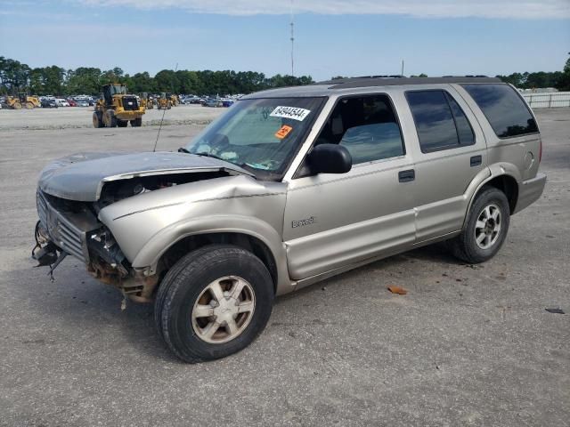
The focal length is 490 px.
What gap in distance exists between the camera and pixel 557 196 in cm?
794

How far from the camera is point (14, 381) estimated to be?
2.99 metres

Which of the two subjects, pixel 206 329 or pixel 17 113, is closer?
pixel 206 329

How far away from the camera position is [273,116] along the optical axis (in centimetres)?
386

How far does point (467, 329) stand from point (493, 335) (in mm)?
181

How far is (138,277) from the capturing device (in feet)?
9.74

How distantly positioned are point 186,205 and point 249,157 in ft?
2.91

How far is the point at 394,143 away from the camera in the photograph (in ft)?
13.1

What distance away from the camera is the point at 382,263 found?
4.93m

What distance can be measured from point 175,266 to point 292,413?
1100mm

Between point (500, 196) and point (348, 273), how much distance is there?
1665 millimetres

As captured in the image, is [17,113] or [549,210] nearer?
[549,210]

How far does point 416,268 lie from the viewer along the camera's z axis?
4.80 meters

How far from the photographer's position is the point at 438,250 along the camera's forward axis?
17.4ft

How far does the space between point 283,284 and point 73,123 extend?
3439 cm

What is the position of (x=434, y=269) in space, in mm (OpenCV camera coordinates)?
(1444, 547, 4758)

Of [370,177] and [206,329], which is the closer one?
[206,329]

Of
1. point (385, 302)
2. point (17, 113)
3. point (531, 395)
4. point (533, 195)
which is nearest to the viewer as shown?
point (531, 395)

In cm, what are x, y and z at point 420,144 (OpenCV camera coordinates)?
(114, -58, 411)

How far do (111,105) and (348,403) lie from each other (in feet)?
96.2

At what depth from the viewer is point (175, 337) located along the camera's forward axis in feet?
9.76

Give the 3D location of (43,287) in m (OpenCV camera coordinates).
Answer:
(-2.19, 0.67, 4.45)

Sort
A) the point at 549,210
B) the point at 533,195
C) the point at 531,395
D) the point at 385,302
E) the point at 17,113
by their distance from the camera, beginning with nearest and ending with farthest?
the point at 531,395, the point at 385,302, the point at 533,195, the point at 549,210, the point at 17,113
